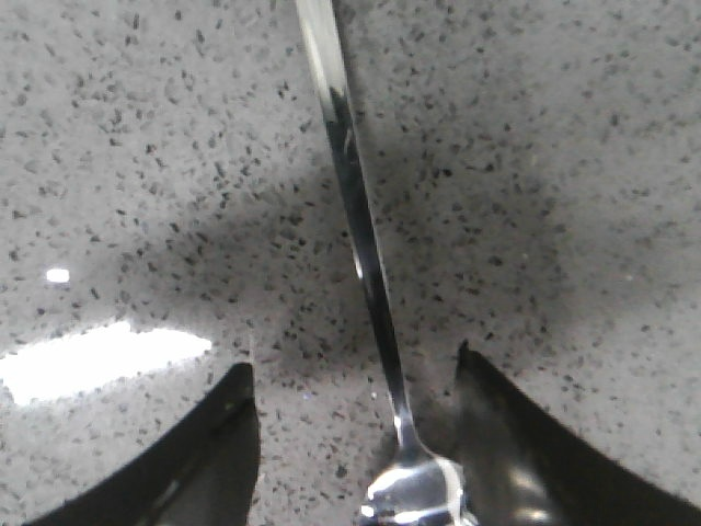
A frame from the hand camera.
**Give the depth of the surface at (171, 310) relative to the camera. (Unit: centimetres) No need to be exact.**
14

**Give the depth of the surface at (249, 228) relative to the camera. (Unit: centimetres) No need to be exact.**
14

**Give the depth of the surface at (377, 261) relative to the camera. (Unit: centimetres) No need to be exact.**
14

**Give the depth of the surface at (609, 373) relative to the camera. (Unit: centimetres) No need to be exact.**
15

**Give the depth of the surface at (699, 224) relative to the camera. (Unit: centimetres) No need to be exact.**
15

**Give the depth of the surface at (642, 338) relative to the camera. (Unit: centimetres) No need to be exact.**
15

